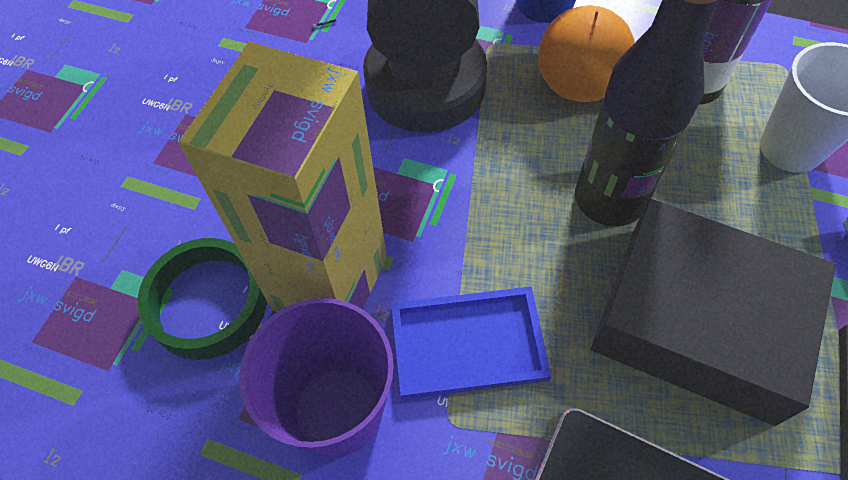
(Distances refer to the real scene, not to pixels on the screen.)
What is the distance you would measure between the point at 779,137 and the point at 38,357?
60.8cm

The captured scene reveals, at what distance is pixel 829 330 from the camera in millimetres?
492

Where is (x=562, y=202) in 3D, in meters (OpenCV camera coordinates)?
(0.116, -0.031, 0.553)

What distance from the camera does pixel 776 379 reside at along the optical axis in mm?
424

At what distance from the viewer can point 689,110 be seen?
42.2cm

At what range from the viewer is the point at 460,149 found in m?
0.58

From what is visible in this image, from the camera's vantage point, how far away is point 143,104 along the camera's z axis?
2.026ft

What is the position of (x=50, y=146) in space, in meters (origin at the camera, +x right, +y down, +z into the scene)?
(-0.337, -0.084, 0.596)

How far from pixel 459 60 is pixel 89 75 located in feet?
1.18

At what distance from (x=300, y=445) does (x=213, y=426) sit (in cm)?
12.9

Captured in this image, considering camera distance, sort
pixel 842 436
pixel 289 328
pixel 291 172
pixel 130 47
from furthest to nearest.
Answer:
pixel 130 47 → pixel 842 436 → pixel 289 328 → pixel 291 172

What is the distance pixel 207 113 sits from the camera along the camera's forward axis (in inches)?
13.21

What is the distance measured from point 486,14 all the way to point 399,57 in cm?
18.6

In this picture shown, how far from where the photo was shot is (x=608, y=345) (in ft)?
1.54

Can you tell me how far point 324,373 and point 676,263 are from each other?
10.39 inches

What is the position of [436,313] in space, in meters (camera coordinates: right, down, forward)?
(0.010, 0.056, 0.503)

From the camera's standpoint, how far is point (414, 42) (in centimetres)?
50.8

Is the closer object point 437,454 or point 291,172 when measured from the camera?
point 291,172

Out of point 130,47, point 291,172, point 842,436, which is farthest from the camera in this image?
point 130,47

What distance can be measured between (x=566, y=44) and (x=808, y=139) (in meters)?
0.20

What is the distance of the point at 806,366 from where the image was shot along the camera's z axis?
428mm
